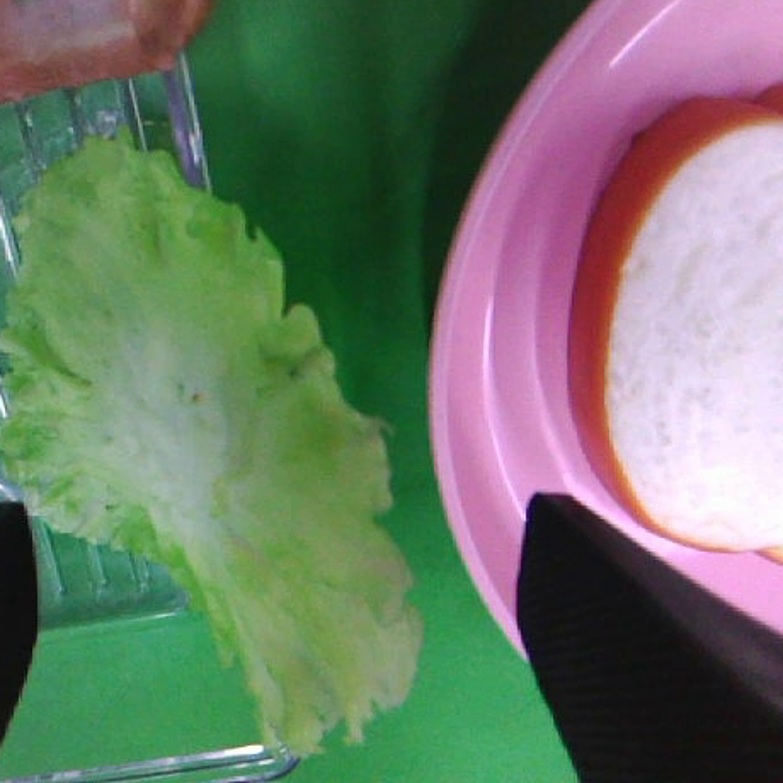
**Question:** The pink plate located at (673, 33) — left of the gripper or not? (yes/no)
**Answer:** No.

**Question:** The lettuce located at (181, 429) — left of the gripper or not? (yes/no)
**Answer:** Yes.

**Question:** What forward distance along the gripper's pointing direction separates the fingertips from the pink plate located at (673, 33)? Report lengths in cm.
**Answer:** Approx. 6.8 centimeters.

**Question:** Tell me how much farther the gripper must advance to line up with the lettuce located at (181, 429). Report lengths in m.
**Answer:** Approx. 0.039 meters.

